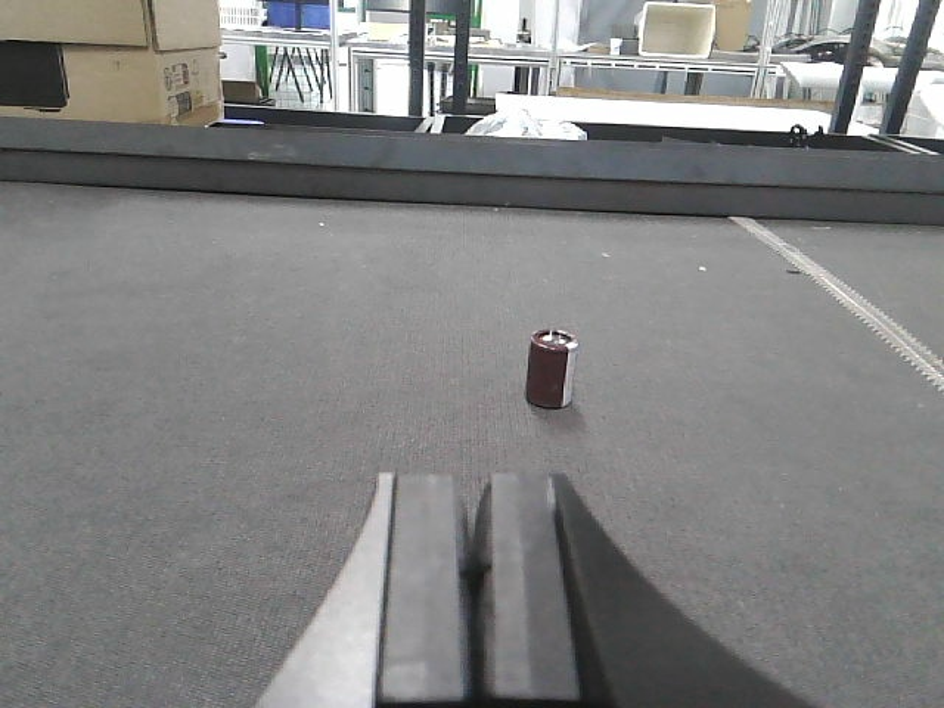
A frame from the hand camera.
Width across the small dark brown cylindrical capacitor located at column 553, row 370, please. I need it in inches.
Maybe 1.1in.
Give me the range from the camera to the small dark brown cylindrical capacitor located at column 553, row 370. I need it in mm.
It's about 446mm away.
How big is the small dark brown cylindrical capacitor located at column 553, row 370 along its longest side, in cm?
around 5.0cm
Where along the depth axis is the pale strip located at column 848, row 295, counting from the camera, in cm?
Roughly 67.0cm from the viewpoint.
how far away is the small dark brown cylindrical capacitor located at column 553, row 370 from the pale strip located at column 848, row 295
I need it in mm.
I get 371mm.
